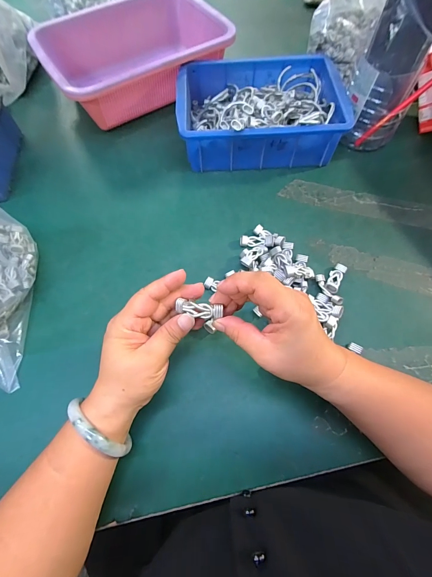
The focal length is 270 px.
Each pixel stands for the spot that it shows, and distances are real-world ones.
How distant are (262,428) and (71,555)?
0.617 ft

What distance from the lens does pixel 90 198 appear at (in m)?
0.427

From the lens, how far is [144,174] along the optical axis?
44.6cm

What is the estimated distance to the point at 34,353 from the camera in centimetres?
31.9

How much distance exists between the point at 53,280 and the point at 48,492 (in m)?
0.238

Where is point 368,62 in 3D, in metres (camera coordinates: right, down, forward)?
(0.208, -0.308, 0.374)

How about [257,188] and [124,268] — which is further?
[257,188]

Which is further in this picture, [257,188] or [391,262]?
[257,188]

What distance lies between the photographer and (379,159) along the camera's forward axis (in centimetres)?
45.3

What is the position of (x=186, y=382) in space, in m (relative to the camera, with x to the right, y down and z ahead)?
(-0.034, 0.105, 0.308)

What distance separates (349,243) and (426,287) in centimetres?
10.6

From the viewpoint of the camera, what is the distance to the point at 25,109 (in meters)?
0.516

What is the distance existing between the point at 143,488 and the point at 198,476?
0.054m

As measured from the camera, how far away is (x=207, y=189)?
0.428m

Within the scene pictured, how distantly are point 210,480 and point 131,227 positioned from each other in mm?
330

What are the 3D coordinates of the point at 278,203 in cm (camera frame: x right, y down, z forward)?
(9.3, -12.7, 40.7)

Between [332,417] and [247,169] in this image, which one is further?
[247,169]

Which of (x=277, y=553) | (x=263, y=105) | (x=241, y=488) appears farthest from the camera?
(x=263, y=105)

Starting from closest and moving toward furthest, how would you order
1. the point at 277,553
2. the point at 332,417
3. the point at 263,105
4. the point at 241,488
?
the point at 277,553
the point at 241,488
the point at 332,417
the point at 263,105

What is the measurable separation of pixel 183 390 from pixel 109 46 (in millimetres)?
651

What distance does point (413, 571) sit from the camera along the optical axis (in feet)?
0.516

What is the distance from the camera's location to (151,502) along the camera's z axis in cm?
25.8

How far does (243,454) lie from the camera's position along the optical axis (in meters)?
0.275
